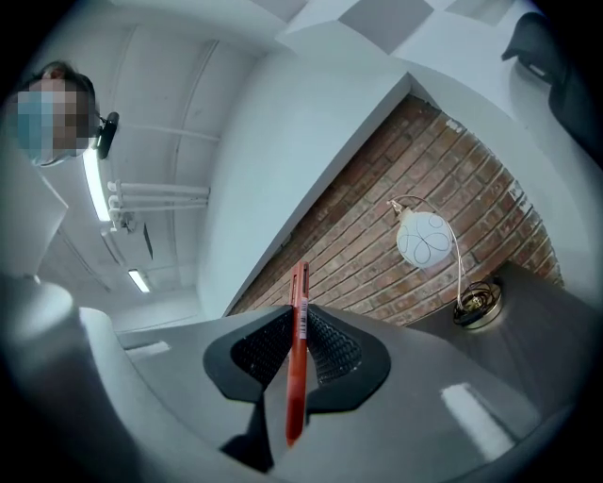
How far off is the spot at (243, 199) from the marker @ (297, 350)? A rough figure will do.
101 cm

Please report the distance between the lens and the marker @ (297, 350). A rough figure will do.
9 cm

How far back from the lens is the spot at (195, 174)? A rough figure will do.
154 cm

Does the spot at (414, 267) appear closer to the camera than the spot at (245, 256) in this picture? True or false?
true

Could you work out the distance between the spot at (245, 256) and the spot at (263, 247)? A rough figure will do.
26 cm

